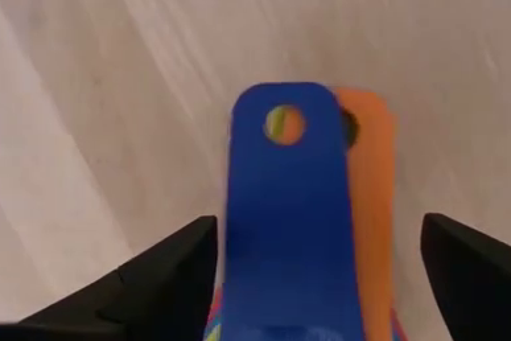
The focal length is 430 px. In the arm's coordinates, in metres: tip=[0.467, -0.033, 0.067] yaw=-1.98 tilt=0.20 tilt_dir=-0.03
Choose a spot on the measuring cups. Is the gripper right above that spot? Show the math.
Measuring cups: pixel (301, 253)
Going straight down, the gripper lands at: (324, 239)
Offset right in the picture ≈ -0.005 m
Offset up in the picture ≈ -0.001 m
Picture right, in the arm's axes = (cos(yaw), sin(yaw)) = (cos(-1.98), sin(-1.98)) = (-0.398, -0.917)
Picture up, in the arm's axes = (-sin(yaw), cos(yaw)) = (0.917, -0.398)
Move = offset right * picture right + offset up * picture up = -0.005 * (-0.398, -0.917) + (-0.001) * (0.917, -0.398) = (0.001, 0.005) m
New position = tip + move = (0.467, -0.033) + (0.001, 0.005) = (0.468, -0.028) m
Length of the move = sqrt(0.001^2 + 0.005^2) = 0.005 m
Lined up (within 0.02 m)? 0.005 < 0.02, so yes
